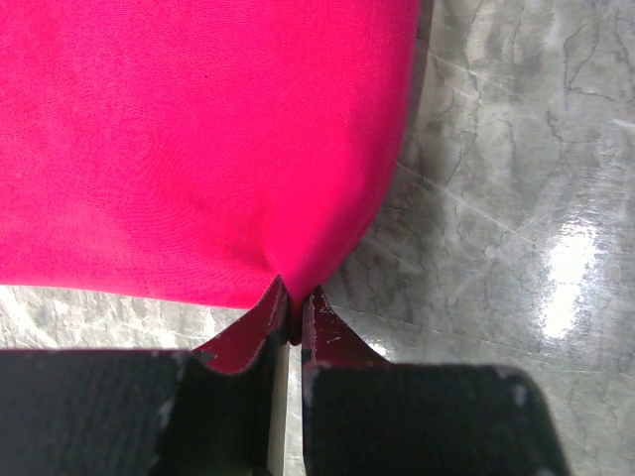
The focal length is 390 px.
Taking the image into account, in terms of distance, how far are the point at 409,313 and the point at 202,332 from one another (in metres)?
0.096

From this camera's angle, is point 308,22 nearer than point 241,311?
Yes

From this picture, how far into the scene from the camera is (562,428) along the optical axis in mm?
133

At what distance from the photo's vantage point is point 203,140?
148mm

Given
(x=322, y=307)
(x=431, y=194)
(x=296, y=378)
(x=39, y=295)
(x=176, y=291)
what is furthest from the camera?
(x=39, y=295)

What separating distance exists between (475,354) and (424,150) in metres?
0.075

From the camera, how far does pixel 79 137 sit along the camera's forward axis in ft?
0.535

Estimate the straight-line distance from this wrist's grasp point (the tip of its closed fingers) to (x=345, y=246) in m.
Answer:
0.024

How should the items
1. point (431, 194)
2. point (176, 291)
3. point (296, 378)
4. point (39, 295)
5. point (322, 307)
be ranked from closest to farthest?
point (296, 378) < point (322, 307) < point (431, 194) < point (176, 291) < point (39, 295)

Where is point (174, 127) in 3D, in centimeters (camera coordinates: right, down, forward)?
(-5.5, -4.4, 15.0)

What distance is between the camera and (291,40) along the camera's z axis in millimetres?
130

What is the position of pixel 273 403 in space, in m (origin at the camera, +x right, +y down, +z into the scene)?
(-0.008, 0.032, 0.075)

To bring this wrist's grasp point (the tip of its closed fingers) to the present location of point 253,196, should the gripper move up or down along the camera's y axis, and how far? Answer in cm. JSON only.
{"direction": "up", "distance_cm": 3.4}

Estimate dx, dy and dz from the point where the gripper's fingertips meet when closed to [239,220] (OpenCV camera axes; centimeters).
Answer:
(-2.4, -2.5, 0.2)

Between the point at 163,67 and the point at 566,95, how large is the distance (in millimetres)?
137

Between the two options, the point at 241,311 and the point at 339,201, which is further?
the point at 241,311

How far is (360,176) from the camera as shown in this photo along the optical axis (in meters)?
0.133

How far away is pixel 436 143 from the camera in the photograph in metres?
0.129

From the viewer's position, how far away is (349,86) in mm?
128

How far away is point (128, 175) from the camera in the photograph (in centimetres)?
15.9

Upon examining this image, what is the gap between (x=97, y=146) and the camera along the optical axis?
6.36 inches

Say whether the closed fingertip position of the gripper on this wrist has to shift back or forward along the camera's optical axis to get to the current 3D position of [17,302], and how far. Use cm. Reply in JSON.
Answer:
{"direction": "forward", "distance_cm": 7.8}

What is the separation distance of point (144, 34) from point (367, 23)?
84 mm

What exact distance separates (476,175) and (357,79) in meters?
0.050

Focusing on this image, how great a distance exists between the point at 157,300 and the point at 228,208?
7.0 centimetres

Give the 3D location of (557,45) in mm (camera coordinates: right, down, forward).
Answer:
(70, -57, 112)

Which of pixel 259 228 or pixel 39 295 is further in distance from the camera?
pixel 39 295
